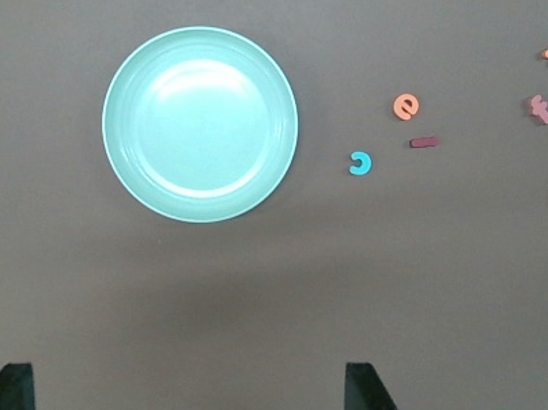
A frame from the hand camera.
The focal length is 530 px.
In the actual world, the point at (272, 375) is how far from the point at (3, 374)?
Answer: 19 in
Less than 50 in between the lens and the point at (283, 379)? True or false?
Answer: true
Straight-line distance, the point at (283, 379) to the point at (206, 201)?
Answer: 9 in
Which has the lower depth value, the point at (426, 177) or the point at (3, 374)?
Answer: the point at (3, 374)
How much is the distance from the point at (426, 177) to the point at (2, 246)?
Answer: 18 in
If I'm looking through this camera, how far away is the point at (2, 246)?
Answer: 22 in
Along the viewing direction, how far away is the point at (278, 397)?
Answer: 24 in
